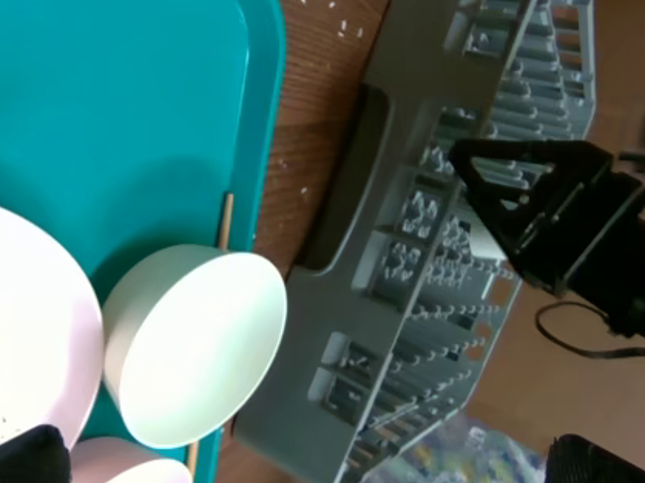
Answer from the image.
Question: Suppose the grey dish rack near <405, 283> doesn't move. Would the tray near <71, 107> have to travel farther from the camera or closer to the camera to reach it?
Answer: farther

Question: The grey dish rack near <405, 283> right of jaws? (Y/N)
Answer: Y.

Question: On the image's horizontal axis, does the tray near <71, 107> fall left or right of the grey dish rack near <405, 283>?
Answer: left

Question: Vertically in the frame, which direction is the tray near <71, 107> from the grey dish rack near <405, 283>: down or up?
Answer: up

